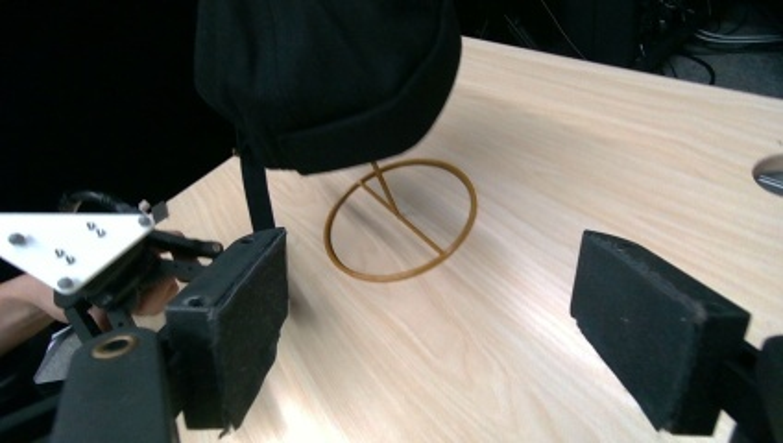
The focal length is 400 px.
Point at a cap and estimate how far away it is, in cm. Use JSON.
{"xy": [324, 74], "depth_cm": 21.0}
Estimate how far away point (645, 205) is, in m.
0.324
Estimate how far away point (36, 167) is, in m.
0.951
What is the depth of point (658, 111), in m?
0.387
